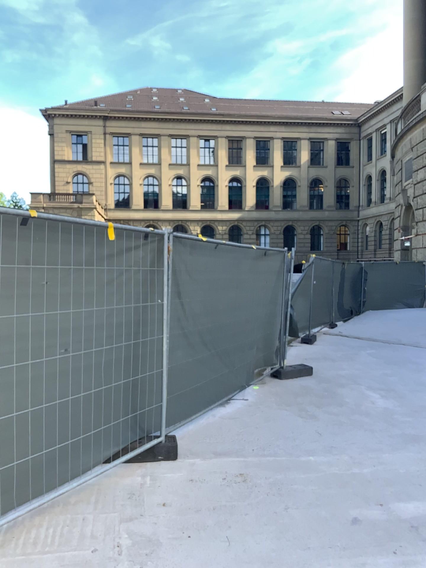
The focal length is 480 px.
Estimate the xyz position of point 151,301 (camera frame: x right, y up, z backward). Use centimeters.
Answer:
(-56, -22, -439)

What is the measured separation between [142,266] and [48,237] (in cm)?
110

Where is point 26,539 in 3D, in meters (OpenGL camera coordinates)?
(-1.10, -1.55, -2.82)

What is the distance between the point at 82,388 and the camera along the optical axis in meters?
3.76

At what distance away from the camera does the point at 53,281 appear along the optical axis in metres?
3.31

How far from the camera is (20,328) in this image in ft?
10.3

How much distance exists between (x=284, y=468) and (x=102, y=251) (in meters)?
2.32

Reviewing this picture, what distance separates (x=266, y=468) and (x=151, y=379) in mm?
1304

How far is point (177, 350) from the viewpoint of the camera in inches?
187

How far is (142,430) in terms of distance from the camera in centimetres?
433

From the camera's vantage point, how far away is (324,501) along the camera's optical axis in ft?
11.2

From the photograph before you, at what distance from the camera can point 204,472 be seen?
382 centimetres

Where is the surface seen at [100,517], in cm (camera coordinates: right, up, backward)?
(-73, -155, -309)

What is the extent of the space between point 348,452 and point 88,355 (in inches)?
97.1

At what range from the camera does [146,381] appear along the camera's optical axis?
4.43 metres

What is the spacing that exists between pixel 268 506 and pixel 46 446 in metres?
1.62

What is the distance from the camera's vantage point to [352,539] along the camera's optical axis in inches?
115
